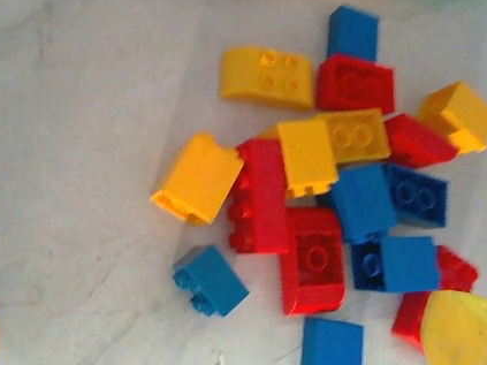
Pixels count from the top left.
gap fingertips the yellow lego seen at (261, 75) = 20.4 cm.
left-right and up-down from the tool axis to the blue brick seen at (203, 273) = 0.2 cm left; 8.5 cm down.
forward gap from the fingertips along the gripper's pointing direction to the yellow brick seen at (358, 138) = 19.4 cm.
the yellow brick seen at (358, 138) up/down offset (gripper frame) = 5.1 cm down.
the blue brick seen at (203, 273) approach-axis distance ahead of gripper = 10.8 cm.
